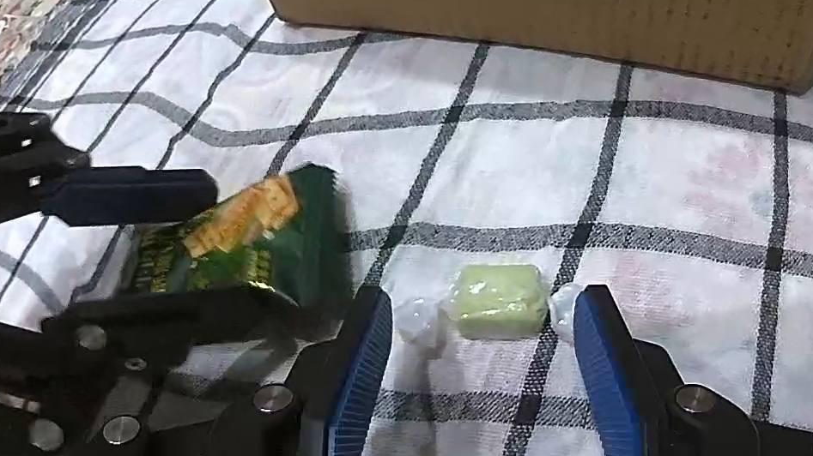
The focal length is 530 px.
in this photo, which way does the dark green cracker packet have to slide to end up at the pale green candy: right or left?
(A) right
(B) left
Answer:
(A) right
Does the pale green candy measure over 1 cm across?
(A) No
(B) Yes
Answer:
(B) Yes
